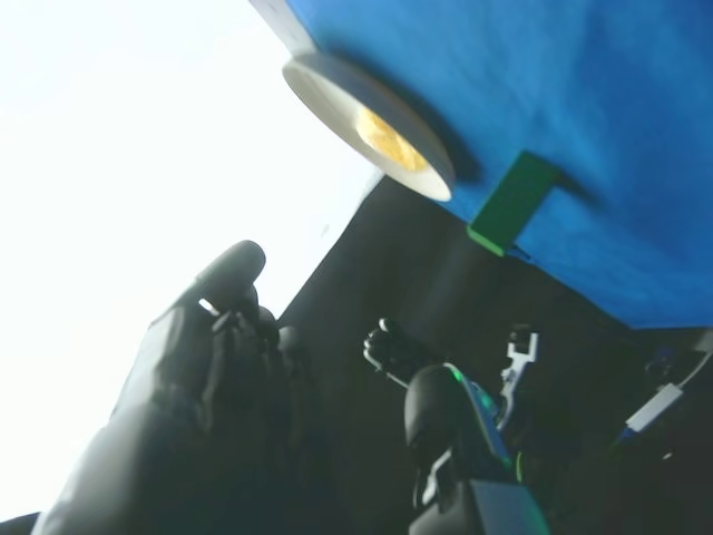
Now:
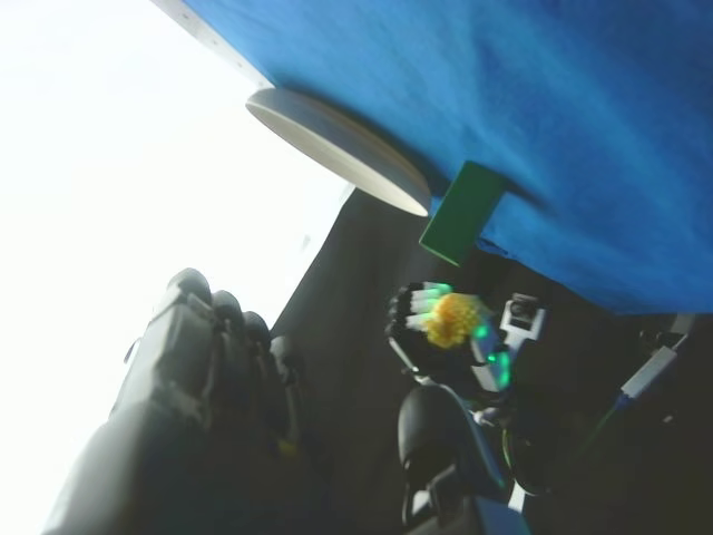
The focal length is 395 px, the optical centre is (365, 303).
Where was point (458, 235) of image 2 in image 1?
[506, 224]
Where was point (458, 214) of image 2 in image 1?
[508, 202]
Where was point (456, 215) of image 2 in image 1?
[506, 203]
